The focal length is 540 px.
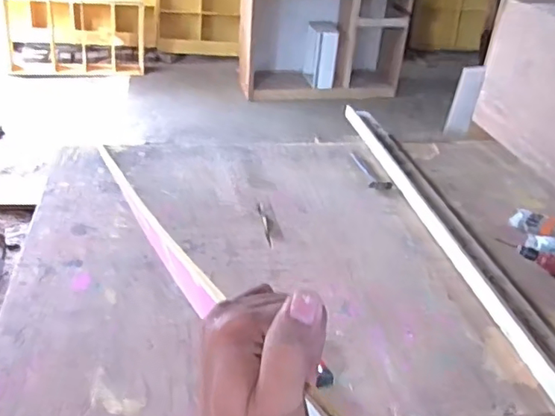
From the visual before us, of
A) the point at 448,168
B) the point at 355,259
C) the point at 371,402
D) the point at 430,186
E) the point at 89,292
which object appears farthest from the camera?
the point at 448,168

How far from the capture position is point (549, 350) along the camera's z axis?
48.83 inches

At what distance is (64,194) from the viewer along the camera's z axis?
1.664 metres

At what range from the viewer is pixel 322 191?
184.0 cm

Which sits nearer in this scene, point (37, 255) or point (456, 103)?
point (37, 255)

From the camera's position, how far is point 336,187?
1870mm

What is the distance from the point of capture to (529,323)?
4.311 ft

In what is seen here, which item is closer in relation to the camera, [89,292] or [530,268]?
[89,292]

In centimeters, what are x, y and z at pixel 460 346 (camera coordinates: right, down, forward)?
(40.0, 30.7, 123.5)

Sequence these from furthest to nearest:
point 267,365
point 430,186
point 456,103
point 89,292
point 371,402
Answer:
point 456,103, point 430,186, point 89,292, point 371,402, point 267,365

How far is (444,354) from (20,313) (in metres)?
0.953

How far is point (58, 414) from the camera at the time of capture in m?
0.977

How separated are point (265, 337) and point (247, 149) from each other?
1812 mm

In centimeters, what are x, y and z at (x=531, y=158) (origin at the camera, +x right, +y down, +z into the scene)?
(92.9, -17.9, 211.7)

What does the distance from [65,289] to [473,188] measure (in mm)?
1372

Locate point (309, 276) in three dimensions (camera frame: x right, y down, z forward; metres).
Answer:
(0.079, 0.178, 1.418)

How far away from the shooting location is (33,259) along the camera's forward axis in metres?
1.365

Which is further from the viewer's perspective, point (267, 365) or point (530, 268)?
point (530, 268)

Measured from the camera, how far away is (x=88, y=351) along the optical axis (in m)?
1.158

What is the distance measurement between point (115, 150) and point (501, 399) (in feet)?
4.873

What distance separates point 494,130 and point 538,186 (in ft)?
1.559

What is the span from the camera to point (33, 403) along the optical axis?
3.268 ft

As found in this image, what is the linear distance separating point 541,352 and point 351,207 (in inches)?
27.83
